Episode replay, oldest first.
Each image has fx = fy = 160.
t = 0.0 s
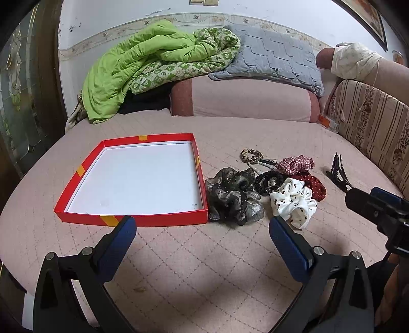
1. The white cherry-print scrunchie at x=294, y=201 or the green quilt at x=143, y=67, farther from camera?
The green quilt is the farther one.
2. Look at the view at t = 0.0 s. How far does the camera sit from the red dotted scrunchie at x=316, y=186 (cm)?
24.4cm or so.
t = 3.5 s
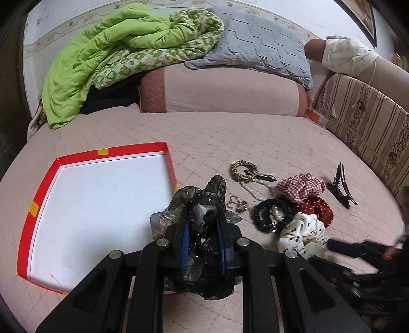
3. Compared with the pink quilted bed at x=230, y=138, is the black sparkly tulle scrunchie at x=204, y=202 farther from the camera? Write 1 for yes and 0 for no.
0
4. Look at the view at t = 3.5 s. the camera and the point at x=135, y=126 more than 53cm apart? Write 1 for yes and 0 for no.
0
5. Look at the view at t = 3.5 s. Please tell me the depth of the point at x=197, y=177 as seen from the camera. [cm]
27.6cm or so.
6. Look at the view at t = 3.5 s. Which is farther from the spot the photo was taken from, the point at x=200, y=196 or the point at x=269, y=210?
Looks like the point at x=269, y=210.
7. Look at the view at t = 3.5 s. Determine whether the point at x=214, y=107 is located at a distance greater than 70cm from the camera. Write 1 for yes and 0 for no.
0
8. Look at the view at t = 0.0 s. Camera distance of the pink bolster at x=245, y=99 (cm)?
63.4cm.
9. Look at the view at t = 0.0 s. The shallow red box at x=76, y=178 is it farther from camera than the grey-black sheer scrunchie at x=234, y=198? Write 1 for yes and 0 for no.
1
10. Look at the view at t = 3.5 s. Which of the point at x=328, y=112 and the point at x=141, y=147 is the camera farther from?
The more distant is the point at x=328, y=112.
